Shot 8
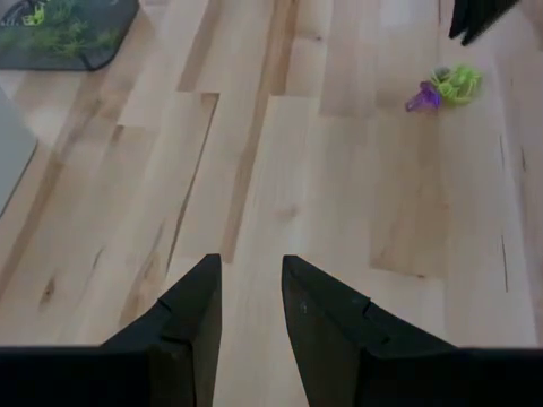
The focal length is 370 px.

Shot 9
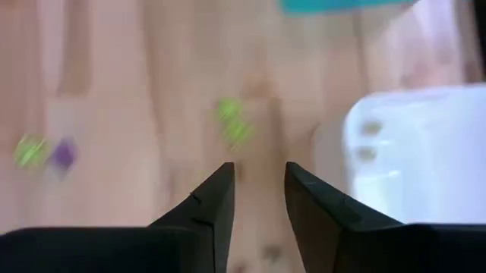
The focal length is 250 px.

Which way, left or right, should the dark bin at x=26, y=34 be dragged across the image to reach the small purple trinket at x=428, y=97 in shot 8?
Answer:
right
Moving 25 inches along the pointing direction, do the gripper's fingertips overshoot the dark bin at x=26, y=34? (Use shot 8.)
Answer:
Yes.
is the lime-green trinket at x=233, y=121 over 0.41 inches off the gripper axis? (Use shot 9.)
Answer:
Yes.
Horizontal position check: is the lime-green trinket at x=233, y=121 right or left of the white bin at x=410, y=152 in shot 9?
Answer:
left
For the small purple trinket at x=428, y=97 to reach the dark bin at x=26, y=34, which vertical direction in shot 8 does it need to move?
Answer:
up
